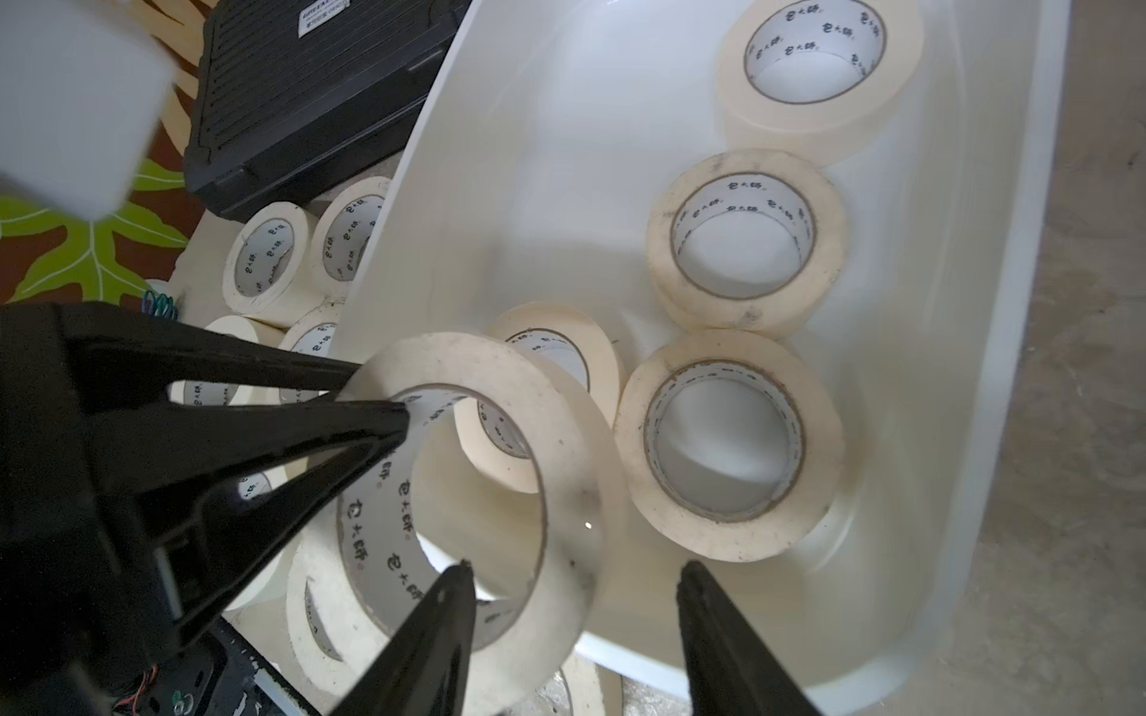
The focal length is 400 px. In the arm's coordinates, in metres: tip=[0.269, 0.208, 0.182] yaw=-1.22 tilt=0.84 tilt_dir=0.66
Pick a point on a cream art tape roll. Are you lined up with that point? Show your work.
Cream art tape roll: pixel (749, 533)
Where the gripper would land if it went straight down: (594, 575)
Gap right in the picture ≈ 0.048 m
Gap up in the picture ≈ 0.005 m
Picture right, in the arm's axes = (cos(yaw), sin(yaw)) = (cos(-1.22), sin(-1.22)) = (0.344, -0.939)
Picture up, in the arm's axes = (-sin(yaw), cos(yaw)) = (0.939, 0.344)
Move = gap right × picture right + gap up × picture up = 0.048 × (0.344, -0.939) + 0.005 × (0.939, 0.344) = (0.021, -0.043) m
New position = tip + move = (0.269, 0.208) + (0.021, -0.043) = (0.290, 0.165) m
Distance to move = √(0.021² + (-0.043)²) = 0.048 m
Lined up (within 0.02 m)? 0.048 ≥ 0.02, so no
